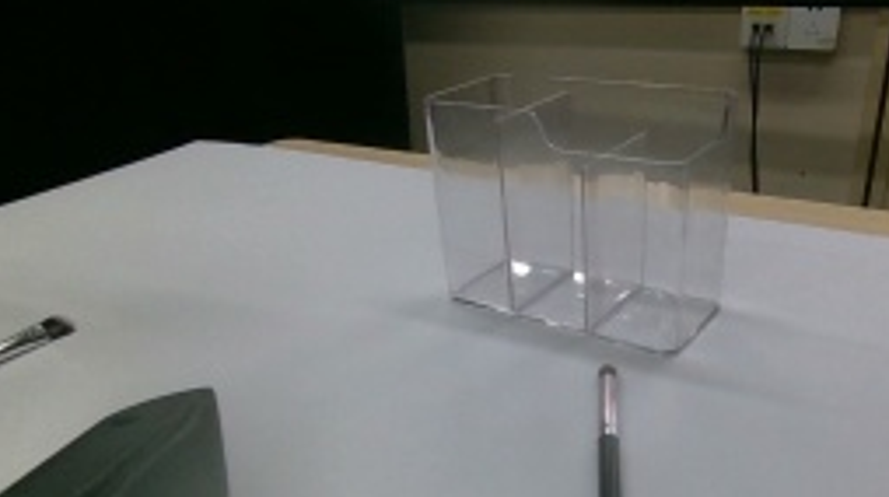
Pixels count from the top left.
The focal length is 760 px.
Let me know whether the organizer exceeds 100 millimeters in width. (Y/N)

Y.

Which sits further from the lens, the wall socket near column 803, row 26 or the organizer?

wall socket

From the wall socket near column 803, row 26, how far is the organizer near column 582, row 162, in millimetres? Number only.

1277

